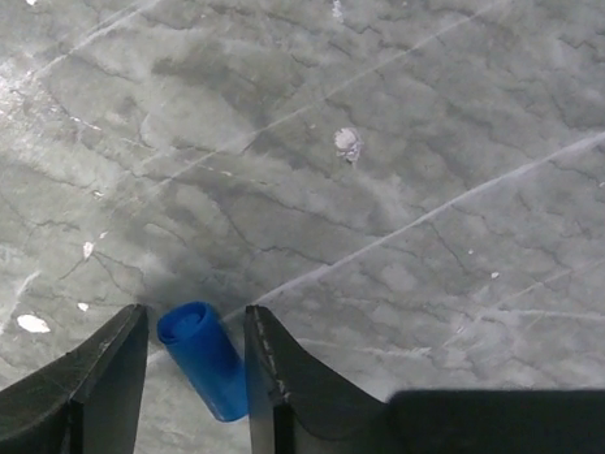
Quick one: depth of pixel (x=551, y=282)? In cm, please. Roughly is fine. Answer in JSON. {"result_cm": 16}
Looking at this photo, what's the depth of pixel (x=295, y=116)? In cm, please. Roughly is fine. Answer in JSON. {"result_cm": 13}
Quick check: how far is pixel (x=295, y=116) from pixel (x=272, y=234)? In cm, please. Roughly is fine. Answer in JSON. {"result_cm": 3}
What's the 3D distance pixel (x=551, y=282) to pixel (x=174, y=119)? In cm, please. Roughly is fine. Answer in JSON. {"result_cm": 11}
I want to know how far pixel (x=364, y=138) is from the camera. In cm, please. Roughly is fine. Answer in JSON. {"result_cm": 14}
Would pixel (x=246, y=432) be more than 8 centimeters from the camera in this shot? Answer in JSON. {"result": true}
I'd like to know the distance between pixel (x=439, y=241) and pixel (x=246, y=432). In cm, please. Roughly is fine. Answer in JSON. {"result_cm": 8}
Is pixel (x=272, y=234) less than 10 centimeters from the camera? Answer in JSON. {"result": false}
